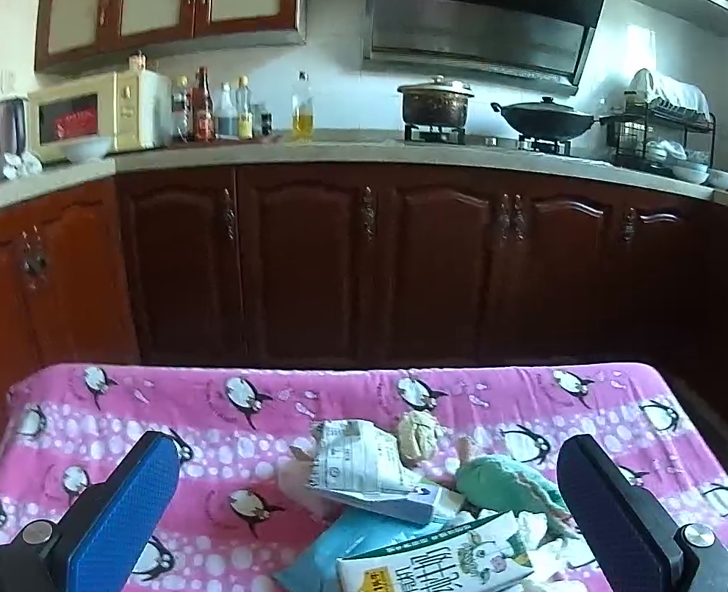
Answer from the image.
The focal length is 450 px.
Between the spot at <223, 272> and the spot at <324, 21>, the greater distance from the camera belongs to the spot at <324, 21>.
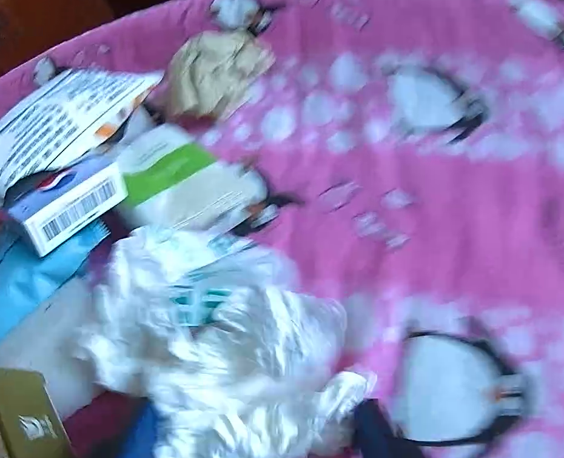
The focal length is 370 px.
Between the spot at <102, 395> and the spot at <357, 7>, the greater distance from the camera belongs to the spot at <357, 7>.
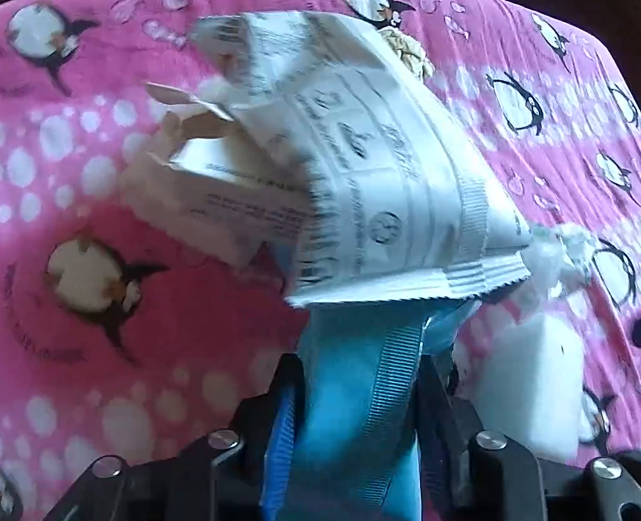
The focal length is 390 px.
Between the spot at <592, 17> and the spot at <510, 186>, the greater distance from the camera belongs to the spot at <592, 17>.
